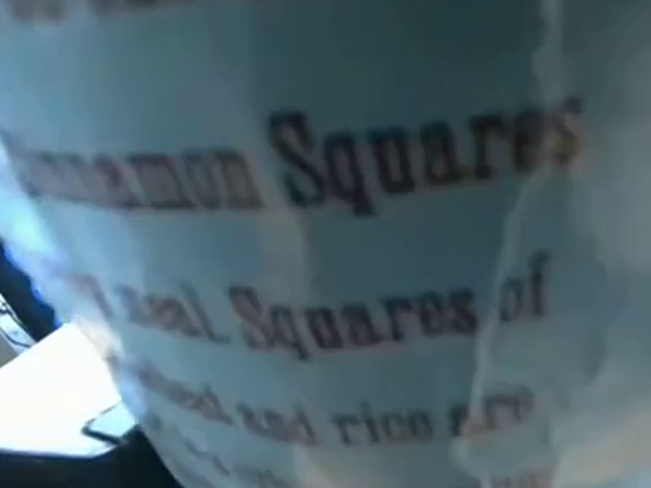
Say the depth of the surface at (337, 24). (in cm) The camera is 3.9 centimetres from the surface at (337, 24).
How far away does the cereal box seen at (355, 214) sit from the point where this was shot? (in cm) The cereal box seen at (355, 214) sits about 4.5 centimetres away.
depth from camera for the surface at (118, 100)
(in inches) Somewhere near 1.8 inches.
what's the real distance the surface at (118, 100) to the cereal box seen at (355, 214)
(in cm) My estimate is 2.1 centimetres.
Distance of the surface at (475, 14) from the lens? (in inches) Roughly 1.5 inches.
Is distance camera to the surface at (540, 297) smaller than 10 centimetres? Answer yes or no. yes
